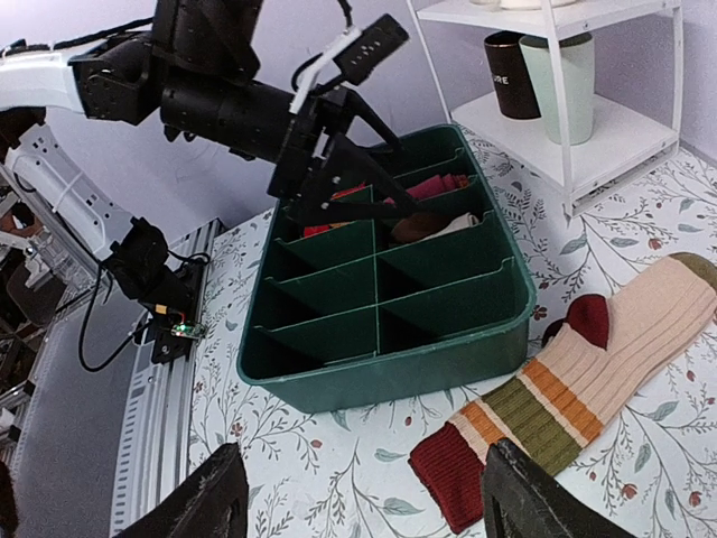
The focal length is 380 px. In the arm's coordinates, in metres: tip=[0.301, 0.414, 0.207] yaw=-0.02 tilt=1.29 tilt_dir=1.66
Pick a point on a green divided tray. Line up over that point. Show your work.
Green divided tray: at (362, 319)
Where the gripper would land: (464, 534)
Offset right in the picture ≈ -0.051 m
Offset up in the picture ≈ 0.173 m
Picture right, in the arm's axes = (cos(yaw), sin(yaw)) = (cos(-0.02), sin(-0.02)) = (1.000, -0.020)
Picture up, in the arm's axes = (-sin(yaw), cos(yaw)) = (0.020, 1.000)
Move = offset right × picture right + offset up × picture up = -0.051 × (1.000, -0.020) + 0.173 × (0.020, 1.000) = (-0.048, 0.174) m
Target = tip + move = (0.301, 0.414) + (-0.048, 0.174) = (0.253, 0.588) m
Length of the move = √((-0.048)² + 0.174²) = 0.180 m
Lined up before the move (within 0.02 m)? 0.180 ≥ 0.02, so no
